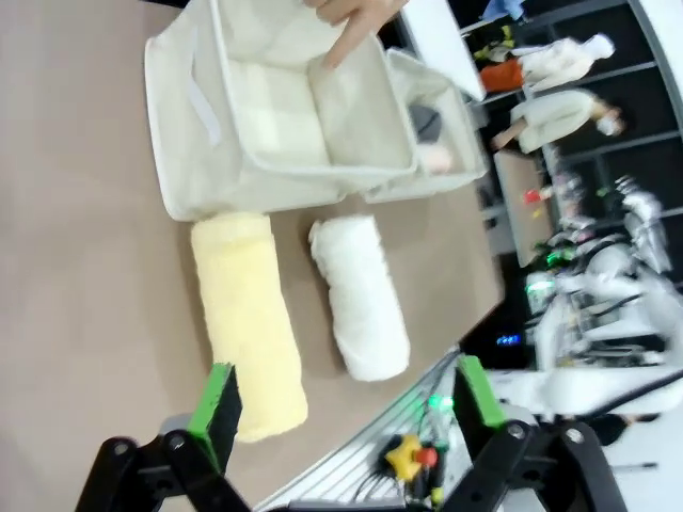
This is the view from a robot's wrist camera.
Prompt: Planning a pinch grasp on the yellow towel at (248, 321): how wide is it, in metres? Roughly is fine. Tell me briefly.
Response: The real width of the yellow towel at (248, 321) is roughly 0.08 metres.

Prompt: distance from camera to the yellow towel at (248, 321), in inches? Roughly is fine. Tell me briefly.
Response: The range from the camera to the yellow towel at (248, 321) is 13 inches.

